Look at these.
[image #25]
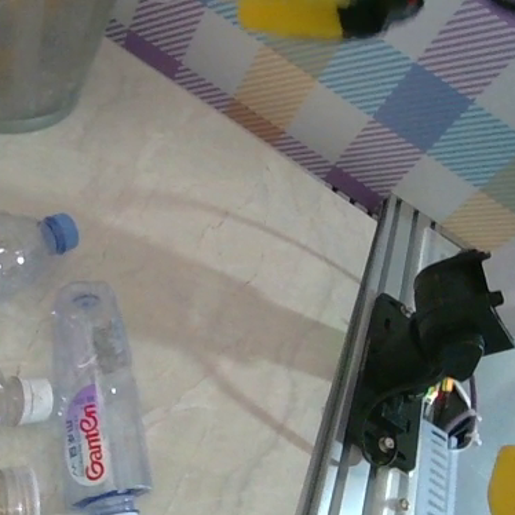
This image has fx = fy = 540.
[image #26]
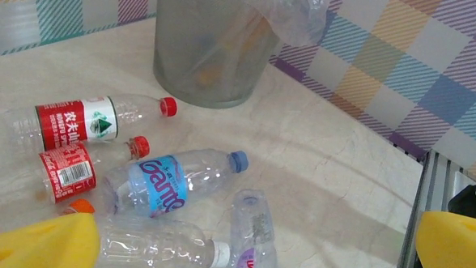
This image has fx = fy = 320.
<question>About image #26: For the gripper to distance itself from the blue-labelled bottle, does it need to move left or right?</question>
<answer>right</answer>
